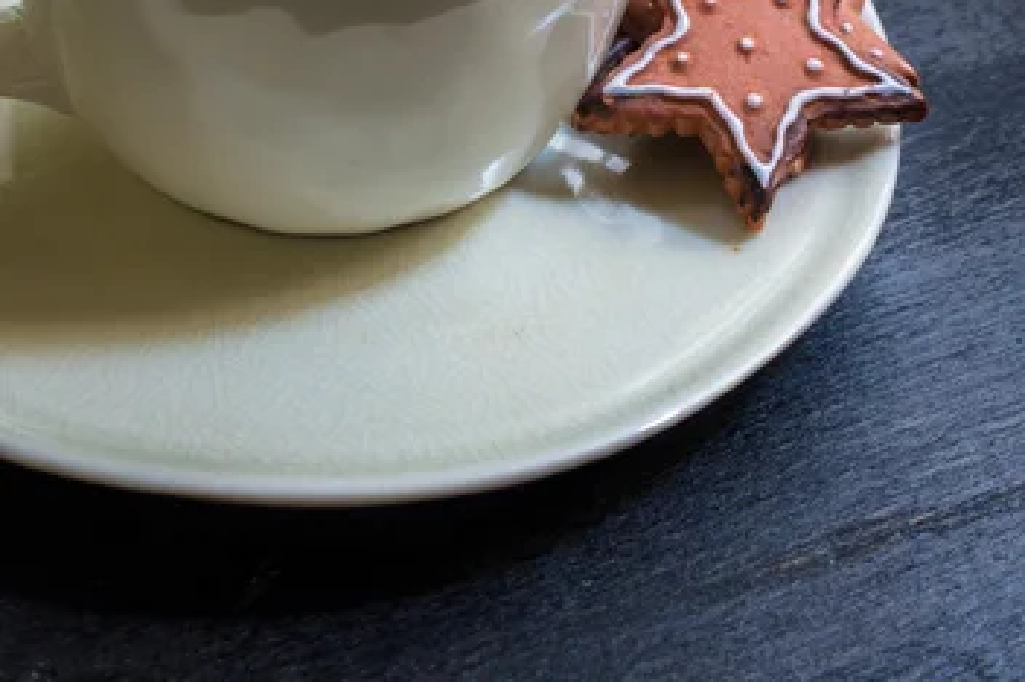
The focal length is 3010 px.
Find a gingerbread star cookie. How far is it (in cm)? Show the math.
Location: (749, 48)
Opposite edges: (607, 59), (886, 42)
Apparent size = sqrt((886 - 607)**2 + (59 - 42)**2) = 280 px
Real size ~ 3.7 cm
Distance = focal length * real size / apparent size = 3010 * 3.7 / 280 = 39.8 cm
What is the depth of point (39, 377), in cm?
35.0
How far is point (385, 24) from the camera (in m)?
0.349
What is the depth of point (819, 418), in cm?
37.5
